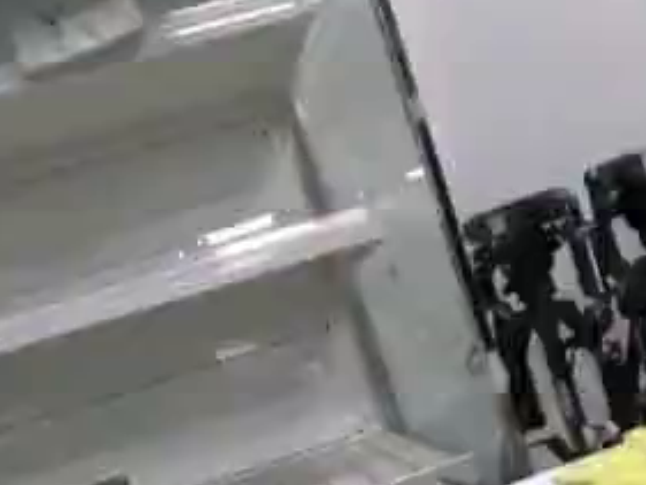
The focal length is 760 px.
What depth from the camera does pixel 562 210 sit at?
1163mm

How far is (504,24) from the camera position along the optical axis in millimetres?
1826

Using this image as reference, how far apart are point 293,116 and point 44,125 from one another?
18.60 inches

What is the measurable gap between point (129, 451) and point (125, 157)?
0.534 meters

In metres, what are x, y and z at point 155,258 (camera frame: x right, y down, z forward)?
(-0.309, 0.030, 1.369)

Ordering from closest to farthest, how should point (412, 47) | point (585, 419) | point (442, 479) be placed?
point (442, 479) → point (585, 419) → point (412, 47)

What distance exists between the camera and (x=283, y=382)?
1368mm

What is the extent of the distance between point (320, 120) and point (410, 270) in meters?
0.347

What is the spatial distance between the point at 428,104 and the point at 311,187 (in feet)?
1.437

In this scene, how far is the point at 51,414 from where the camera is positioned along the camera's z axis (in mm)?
1259

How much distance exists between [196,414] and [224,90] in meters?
0.573

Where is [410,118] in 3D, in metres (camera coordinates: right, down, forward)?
(0.105, -0.153, 0.988)

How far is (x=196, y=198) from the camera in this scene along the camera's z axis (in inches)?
55.40

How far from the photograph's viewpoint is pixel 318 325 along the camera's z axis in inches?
55.18

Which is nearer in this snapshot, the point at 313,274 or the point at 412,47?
the point at 313,274

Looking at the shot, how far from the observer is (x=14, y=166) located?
1.316m

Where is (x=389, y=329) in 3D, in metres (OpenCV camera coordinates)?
(0.109, 0.150, 1.301)

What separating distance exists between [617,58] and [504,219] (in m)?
0.836

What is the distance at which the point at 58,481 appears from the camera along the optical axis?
124.3 centimetres

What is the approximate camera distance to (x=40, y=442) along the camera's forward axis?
1247mm

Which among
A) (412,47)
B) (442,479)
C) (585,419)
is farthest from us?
(412,47)

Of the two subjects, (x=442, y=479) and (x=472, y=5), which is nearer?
(x=442, y=479)

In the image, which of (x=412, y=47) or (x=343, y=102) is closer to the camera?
(x=343, y=102)
